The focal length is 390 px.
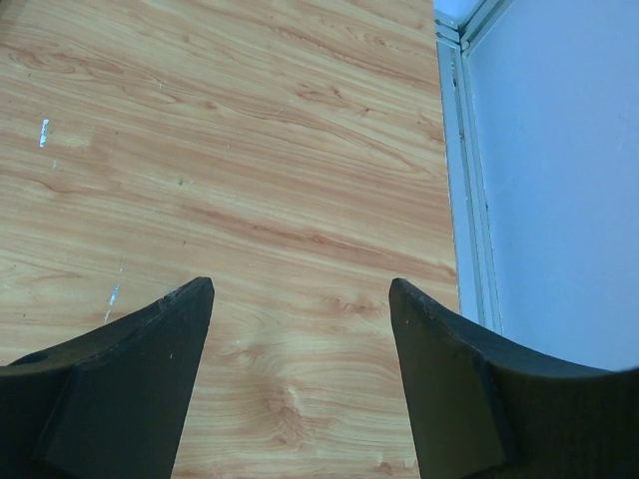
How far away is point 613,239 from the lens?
13.12 inches

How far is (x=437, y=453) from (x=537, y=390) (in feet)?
0.172

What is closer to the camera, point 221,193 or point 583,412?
point 583,412

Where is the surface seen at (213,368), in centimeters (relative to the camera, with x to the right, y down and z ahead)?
(-7.3, 9.3, 27.2)

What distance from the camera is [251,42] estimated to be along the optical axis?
41.2 cm

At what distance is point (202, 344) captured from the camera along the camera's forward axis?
140 millimetres

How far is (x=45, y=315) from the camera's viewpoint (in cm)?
25.0

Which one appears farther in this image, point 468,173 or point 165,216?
point 468,173

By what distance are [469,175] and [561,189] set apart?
109 mm

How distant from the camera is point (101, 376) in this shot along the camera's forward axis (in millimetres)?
74

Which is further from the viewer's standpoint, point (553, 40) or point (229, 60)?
point (553, 40)

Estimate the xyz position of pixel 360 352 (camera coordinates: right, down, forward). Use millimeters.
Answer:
(36, 94, 315)

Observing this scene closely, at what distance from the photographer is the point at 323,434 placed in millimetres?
280

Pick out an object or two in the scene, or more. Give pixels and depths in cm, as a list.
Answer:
- metal rail [462,169]: 48.0 cm

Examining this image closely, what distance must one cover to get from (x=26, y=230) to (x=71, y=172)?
5.4cm

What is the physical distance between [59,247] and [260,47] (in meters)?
0.282

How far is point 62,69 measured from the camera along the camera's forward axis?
0.324 meters

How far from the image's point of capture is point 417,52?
0.509 m
